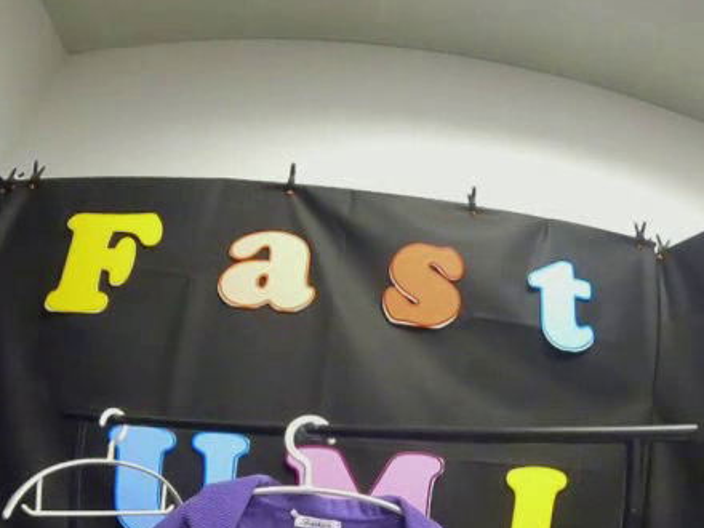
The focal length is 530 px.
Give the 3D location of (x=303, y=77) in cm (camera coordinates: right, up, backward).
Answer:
(-19.7, 86.8, -194.8)

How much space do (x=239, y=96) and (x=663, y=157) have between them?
180.1cm

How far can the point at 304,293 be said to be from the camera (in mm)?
1194

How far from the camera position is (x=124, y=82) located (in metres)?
1.837

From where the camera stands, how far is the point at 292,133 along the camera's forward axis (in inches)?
69.72

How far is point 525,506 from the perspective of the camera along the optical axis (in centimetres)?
97.2

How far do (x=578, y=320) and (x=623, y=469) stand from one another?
17.67 inches

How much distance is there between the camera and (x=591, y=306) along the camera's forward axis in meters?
1.252

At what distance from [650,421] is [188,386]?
1.150m

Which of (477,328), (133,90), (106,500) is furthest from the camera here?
(133,90)

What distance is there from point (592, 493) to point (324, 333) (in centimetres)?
77.9

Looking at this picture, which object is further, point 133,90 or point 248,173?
point 133,90

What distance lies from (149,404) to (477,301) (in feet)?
2.672

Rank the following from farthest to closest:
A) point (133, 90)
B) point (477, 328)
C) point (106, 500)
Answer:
point (133, 90)
point (477, 328)
point (106, 500)

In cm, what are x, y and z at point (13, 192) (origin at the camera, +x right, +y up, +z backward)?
(-94.8, 29.3, -122.3)

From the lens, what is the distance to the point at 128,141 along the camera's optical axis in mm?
1665

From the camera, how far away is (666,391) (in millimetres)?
1123

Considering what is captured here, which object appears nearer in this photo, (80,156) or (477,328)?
(477,328)

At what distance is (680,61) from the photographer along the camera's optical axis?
1864 millimetres

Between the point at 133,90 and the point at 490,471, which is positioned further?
the point at 133,90

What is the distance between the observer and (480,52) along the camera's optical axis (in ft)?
7.068

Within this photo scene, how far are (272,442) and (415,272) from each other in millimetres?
567

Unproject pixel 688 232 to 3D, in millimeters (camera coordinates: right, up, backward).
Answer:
(1111, 187, -1458)
